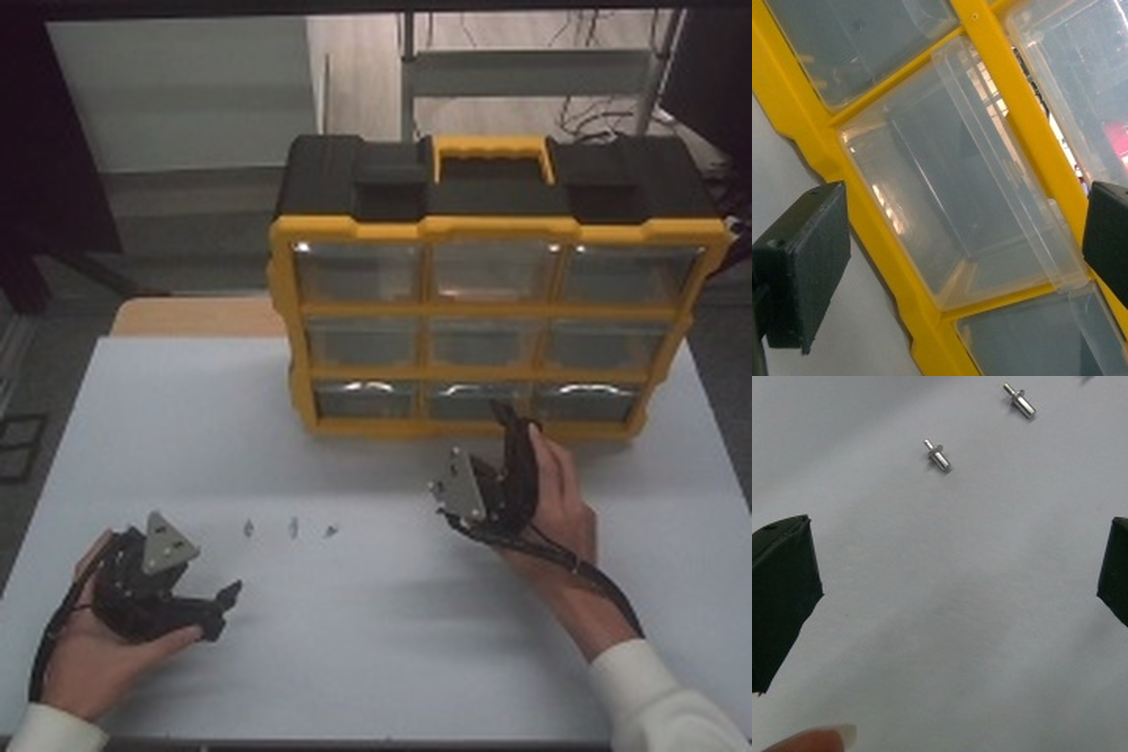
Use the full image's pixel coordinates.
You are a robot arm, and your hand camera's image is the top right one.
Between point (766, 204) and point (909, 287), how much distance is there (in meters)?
0.082

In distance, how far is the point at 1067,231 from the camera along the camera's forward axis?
0.486ft

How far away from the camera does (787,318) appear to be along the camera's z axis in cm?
6.8

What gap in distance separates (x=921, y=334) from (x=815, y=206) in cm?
12.6

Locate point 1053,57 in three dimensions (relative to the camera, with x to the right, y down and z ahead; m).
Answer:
(0.047, -0.055, 0.143)

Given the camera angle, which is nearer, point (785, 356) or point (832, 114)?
point (785, 356)

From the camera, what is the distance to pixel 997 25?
0.135 metres

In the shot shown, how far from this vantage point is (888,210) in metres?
0.182

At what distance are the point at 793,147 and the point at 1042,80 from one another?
0.131 m

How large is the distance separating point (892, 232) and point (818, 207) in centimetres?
9.9

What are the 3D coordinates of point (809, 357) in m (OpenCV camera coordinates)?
(-0.055, 0.072, 0.143)

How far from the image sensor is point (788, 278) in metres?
0.067

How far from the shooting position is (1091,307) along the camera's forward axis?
15.3 cm

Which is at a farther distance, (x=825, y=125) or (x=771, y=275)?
(x=825, y=125)

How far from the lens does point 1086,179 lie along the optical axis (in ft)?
0.483

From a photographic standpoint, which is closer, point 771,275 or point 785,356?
point 771,275

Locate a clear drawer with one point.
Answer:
[956,188]

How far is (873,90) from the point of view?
16.0cm
